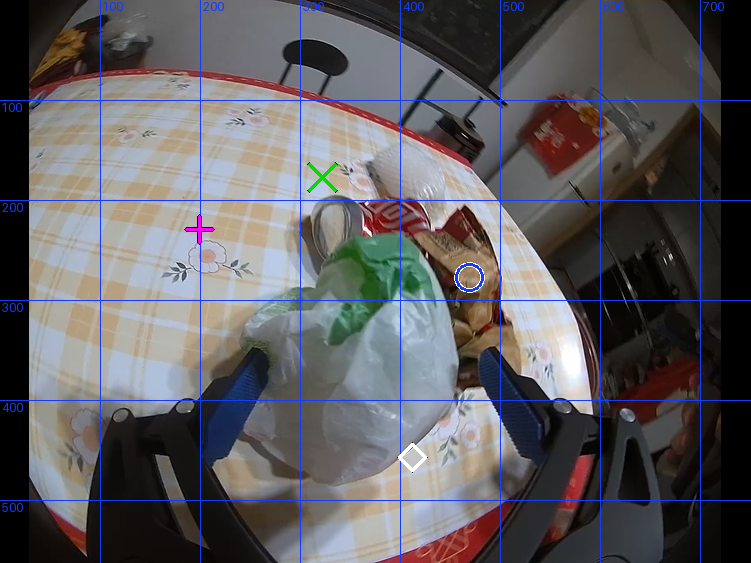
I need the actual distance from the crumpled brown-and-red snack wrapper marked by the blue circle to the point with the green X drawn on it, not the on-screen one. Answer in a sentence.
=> I get 7.9 in.
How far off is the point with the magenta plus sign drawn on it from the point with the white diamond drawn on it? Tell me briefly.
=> Somewhere around 9.7 in.
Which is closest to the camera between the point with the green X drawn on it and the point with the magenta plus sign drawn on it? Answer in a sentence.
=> The point with the magenta plus sign drawn on it is in front.
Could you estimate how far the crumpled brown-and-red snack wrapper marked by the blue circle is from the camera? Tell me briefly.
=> 7.5 in, roughly.
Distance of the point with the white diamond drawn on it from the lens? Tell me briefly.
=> 6.6 in.
